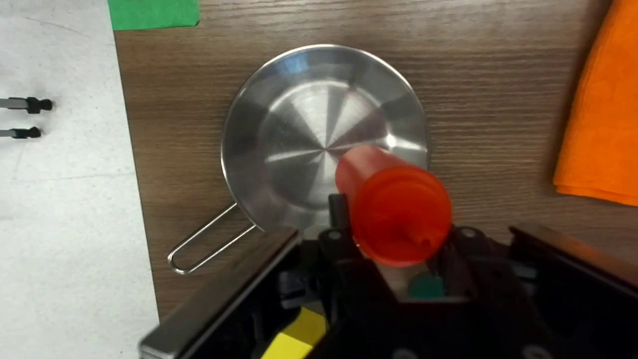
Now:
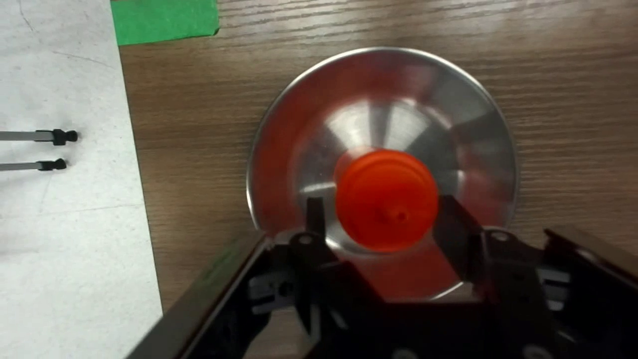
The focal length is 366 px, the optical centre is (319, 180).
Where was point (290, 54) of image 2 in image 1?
[258, 44]
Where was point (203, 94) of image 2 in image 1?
[186, 75]
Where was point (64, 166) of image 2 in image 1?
[38, 135]
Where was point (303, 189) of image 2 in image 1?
[268, 156]
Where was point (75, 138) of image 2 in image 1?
[49, 107]
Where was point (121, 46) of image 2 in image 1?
[116, 30]
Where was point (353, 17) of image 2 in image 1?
[310, 17]
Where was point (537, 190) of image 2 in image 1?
[449, 161]
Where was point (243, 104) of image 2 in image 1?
[219, 85]
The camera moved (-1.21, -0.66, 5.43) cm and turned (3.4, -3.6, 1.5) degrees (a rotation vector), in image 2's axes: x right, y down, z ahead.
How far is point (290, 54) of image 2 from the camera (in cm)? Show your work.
Match in image 1: (258, 44)
Lens distortion: small
With the camera's turn undone = (258, 44) rotated by (-3.4, 3.6, -1.5) degrees = (279, 71)
Parallax in y = 71 - 54 = 17 px
Pixels from centre = 71 - 180 = -109 px
Depth = (focal length · move down - pixels from centre · move ahead) / parallax = (366 · (-0.66) - (-109) · 5.43) / 17 = (-241.56 - (-591.87)) / 17 = 350.31 / 17 = 20.6 cm
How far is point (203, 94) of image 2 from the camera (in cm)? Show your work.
Match in image 1: (186, 75)
Lens distortion: small
With the camera's turn undone = (186, 75) rotated by (-3.4, 3.6, -1.5) degrees = (211, 103)
Parallax in y = 103 - 94 = 9 px, too small to triangulate
Estimated depth ≈ 21.1 cm
